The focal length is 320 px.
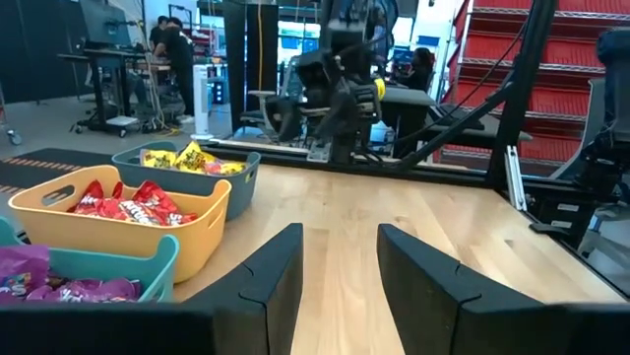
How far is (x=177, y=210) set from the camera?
1.438 feet

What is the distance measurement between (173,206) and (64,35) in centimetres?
562.0

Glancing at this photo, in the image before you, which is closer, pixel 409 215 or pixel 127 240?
pixel 127 240

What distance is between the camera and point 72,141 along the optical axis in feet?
12.13

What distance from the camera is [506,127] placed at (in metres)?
0.72

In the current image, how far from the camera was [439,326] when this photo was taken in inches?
2.70

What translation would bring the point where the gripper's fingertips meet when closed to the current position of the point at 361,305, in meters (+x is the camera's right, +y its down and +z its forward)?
(0.037, 0.113, 0.231)

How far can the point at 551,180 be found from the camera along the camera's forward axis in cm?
80.5

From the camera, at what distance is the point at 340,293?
0.36 meters

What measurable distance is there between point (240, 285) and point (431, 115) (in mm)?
1380

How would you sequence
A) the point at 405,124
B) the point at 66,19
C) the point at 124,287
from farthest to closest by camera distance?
the point at 66,19, the point at 405,124, the point at 124,287

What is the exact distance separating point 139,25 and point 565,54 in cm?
468.2

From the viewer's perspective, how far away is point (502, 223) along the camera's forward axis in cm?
58.5

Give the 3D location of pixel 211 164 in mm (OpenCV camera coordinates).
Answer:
(-188, -30, 562)

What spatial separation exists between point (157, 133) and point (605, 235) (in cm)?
488.4

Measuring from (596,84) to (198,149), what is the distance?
2578 millimetres

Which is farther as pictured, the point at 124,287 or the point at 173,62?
the point at 173,62

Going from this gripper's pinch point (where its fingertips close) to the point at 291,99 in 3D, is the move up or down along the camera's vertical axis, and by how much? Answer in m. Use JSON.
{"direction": "up", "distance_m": 0.142}

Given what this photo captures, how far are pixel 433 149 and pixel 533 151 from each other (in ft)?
9.34

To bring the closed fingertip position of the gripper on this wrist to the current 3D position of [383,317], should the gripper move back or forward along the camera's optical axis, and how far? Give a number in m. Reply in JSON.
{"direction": "forward", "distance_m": 0.219}

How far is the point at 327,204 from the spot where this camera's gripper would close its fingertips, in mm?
470

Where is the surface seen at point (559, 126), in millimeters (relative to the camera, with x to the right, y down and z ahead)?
(2199, -496, 2872)

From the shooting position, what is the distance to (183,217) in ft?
1.35

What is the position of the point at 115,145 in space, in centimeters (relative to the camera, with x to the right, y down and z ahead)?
(-235.4, -41.8, 369.2)

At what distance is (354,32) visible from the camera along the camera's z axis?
46.0 centimetres

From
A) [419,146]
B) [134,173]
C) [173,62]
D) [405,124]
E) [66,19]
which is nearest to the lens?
[134,173]
